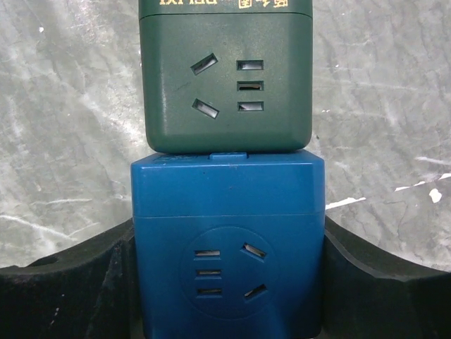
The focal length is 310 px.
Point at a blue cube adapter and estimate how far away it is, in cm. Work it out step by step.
Location: (230, 206)
Edge pixels: (136, 248), (322, 244)
Size in pixels = √((322 − 136)² + (248 − 244)²) = 186 px
True size ≈ 5.6 cm
Distance = focal length × true size / size in pixels = 310 × 5.6 / 186 = 9.3 cm
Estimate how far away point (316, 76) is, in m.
0.154
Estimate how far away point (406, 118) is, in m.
0.156
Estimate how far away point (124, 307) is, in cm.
9.0
